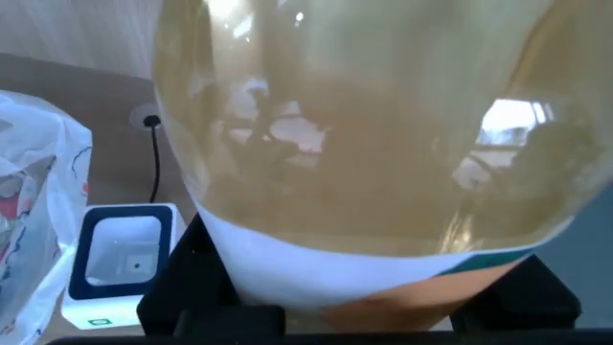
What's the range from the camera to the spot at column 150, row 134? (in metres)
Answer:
Roughly 0.447 metres.
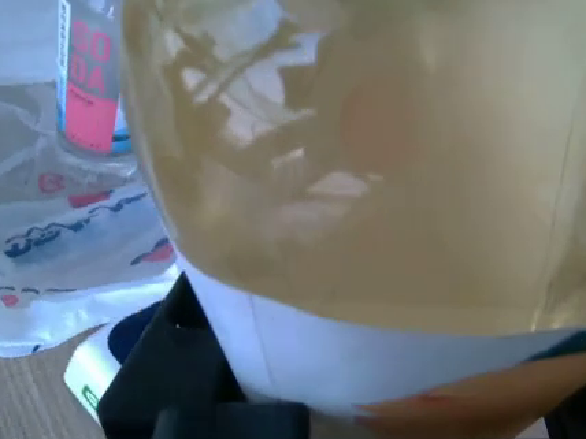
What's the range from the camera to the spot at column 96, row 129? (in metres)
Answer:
Roughly 0.299 metres.
